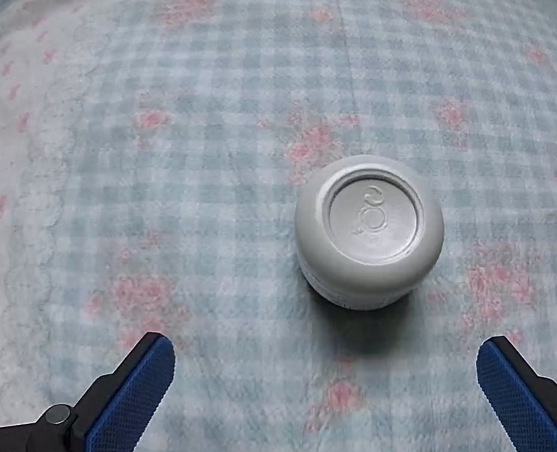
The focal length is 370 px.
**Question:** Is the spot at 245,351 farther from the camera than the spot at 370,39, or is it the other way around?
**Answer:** The spot at 370,39.

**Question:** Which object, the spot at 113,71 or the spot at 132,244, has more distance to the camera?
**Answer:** The spot at 113,71.

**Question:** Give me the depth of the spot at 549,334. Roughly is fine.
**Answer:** 147 mm.

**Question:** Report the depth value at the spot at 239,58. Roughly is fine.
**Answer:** 208 mm.

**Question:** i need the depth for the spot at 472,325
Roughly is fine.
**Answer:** 152 mm.

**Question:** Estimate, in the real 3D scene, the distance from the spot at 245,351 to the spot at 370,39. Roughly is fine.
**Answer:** 198 mm.

